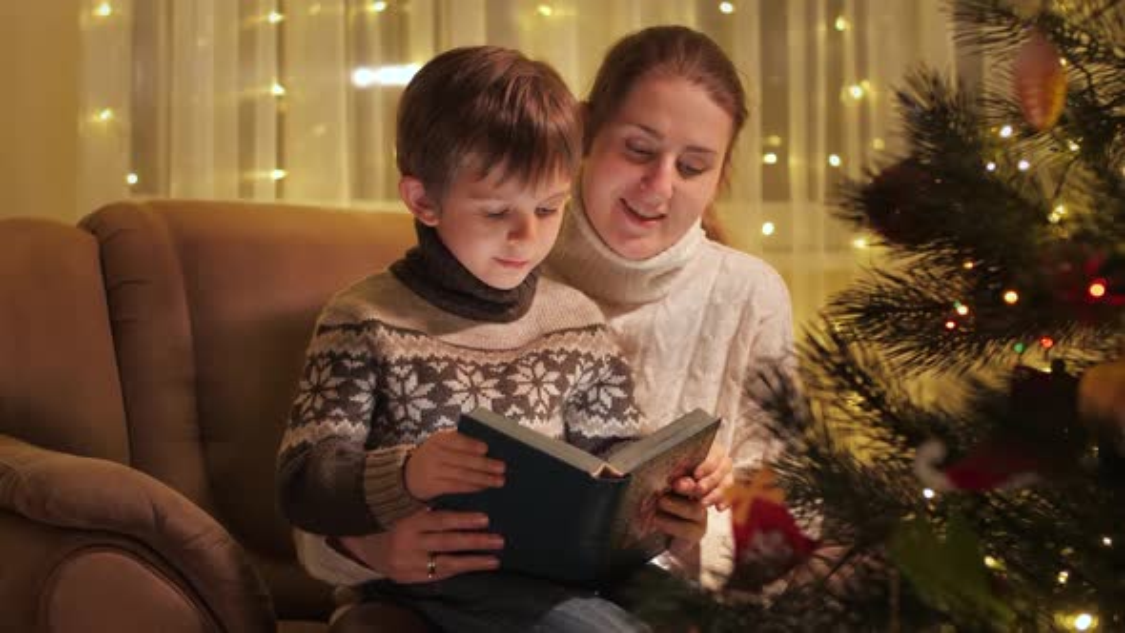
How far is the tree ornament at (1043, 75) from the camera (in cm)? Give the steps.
Edges: (1039, 32), (1039, 130)
Real size ≈ 5.5 cm
Apparent size = 130 - 32 = 98 px
Focal length ≈ 2490 px
Depth = focal length * real size / apparent size = 2490 * 5.5 / 98 = 139.7 cm
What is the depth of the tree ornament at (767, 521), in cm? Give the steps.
Edges: (761, 467), (761, 588)
Real size ≈ 6.2 cm
Apparent size = 588 - 467 = 121 px
Depth = focal length * real size / apparent size = 2490 * 6.2 / 121 = 127.6 cm
